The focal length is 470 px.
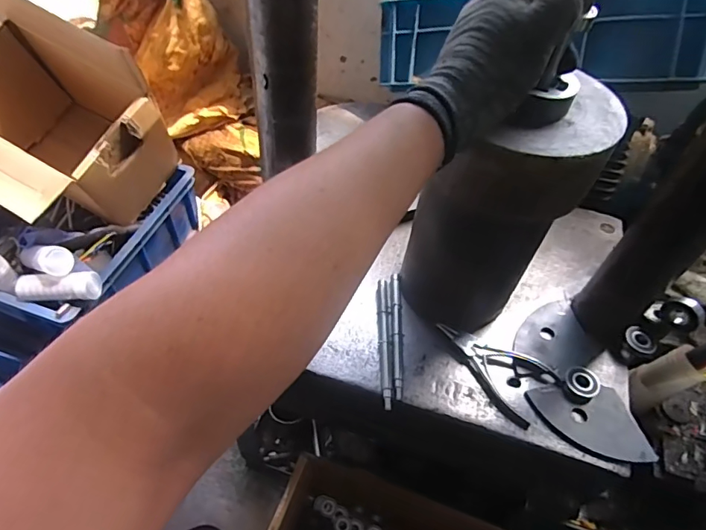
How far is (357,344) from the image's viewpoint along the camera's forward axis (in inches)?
21.18

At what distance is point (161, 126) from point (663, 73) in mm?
767

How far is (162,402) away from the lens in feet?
0.563

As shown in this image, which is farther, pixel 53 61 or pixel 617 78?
pixel 53 61

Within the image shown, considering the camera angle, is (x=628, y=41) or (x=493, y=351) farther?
(x=628, y=41)

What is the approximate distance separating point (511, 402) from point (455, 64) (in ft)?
1.130

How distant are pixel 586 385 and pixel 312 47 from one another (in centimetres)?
43.8

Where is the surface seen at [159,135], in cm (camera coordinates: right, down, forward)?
(-35.4, -23.4, 85.8)

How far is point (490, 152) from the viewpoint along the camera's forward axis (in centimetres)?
37.2

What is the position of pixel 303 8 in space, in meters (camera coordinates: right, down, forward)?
(-0.043, -0.218, 0.418)

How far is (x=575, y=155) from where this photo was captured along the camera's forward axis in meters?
0.363

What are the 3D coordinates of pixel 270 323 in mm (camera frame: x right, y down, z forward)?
(-36, 26, 203)

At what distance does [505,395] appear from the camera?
51.0 cm

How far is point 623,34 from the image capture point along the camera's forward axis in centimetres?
64.4

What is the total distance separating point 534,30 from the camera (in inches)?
11.92

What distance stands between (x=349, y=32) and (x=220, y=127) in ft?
1.143

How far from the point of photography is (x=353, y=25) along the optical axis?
1038 mm

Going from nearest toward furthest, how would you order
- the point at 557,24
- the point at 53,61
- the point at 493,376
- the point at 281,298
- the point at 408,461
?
the point at 281,298
the point at 557,24
the point at 493,376
the point at 408,461
the point at 53,61

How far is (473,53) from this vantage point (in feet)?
1.056

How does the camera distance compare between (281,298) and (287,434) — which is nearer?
(281,298)

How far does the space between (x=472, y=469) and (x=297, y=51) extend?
687mm

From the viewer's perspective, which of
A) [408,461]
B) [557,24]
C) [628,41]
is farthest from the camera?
[408,461]

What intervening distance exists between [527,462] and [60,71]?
1140 mm
